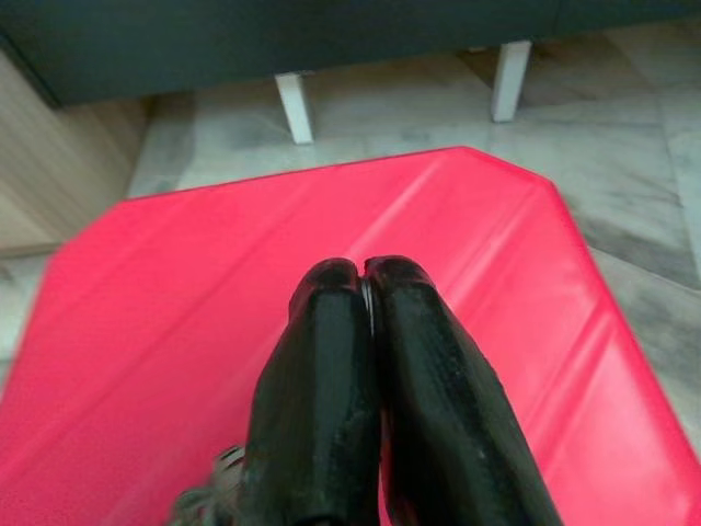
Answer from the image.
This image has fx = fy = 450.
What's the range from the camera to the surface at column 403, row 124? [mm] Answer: It's 901 mm away.
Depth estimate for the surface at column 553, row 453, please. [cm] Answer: That's 14.9 cm.
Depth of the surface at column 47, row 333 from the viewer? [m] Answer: It's 0.215 m away.
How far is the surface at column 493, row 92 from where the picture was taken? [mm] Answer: Estimated at 840 mm.
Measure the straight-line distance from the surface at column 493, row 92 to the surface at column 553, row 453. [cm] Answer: Close to 81.8 cm.
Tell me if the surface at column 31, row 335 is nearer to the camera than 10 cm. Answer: No.
